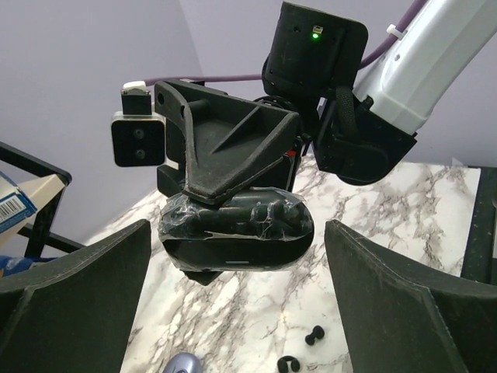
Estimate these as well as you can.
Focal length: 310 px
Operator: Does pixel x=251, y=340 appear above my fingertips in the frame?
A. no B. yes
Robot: A
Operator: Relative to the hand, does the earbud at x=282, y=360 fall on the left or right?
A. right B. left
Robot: A
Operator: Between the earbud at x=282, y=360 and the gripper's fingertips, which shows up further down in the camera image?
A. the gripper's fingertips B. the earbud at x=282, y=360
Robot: B
